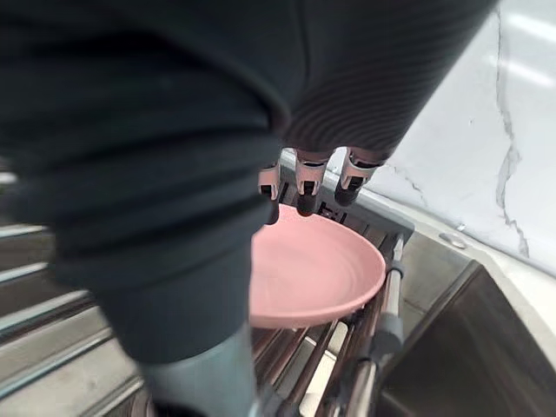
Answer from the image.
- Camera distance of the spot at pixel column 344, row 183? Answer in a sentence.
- The camera is separated from the spot at pixel column 344, row 183 by 137 millimetres.
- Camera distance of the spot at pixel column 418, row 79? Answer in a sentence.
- The camera is separated from the spot at pixel column 418, row 79 by 62 millimetres.
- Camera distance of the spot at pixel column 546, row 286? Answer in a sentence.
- The camera is separated from the spot at pixel column 546, row 286 by 326 millimetres.
